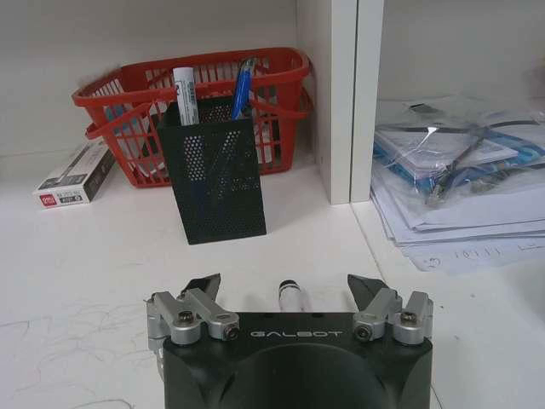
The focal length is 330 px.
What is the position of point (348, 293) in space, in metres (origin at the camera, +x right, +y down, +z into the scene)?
(0.058, 0.062, 0.240)

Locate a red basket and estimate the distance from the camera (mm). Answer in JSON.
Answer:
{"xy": [129, 95], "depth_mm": 317}

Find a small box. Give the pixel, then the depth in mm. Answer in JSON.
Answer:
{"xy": [72, 175], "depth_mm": 401}

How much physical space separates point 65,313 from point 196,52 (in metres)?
0.371

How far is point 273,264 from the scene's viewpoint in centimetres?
27.2

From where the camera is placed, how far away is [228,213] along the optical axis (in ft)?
0.946

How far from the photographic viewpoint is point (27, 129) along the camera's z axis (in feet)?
1.692

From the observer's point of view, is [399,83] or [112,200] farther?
[399,83]

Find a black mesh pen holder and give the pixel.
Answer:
(214,175)

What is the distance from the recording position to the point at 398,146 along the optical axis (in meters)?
0.328

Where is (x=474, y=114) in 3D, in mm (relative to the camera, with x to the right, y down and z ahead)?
(272, -123, 436)

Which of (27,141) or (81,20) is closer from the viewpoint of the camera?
(81,20)

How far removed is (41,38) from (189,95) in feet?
1.039

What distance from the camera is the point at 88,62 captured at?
0.467m

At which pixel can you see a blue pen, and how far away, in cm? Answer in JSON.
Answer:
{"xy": [243, 85], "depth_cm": 28.0}

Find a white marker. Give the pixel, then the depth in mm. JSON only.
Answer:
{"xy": [186, 95], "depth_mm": 288}

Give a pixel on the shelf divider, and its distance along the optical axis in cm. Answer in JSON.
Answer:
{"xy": [341, 95], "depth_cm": 27.3}

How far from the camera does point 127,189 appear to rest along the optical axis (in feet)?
1.323

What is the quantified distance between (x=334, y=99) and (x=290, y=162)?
5.07 inches

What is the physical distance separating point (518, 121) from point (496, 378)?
0.334 metres

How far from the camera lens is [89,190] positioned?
1.279 ft

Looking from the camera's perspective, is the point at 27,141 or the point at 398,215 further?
the point at 27,141

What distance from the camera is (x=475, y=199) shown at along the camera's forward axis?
0.961 feet
